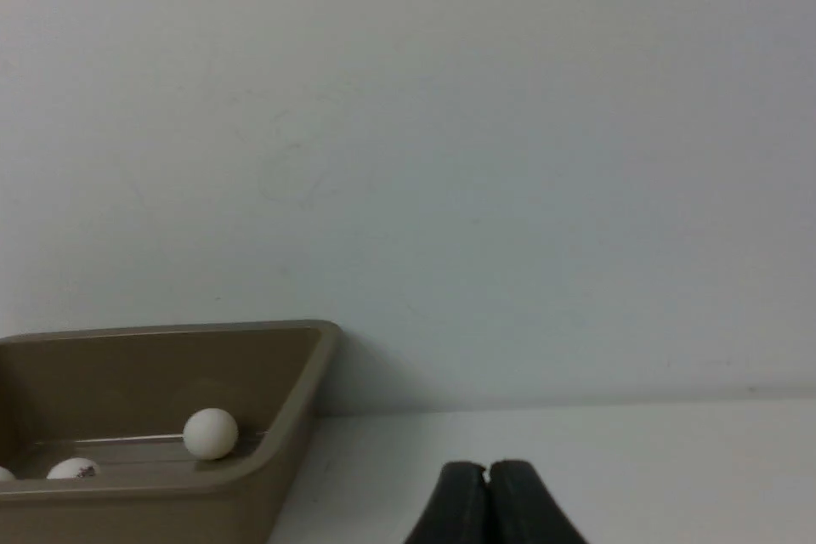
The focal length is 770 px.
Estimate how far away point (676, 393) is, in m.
0.644
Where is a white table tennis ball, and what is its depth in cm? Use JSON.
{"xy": [210, 434], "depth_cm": 59.3}
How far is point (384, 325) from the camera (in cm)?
63.2
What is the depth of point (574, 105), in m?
0.552
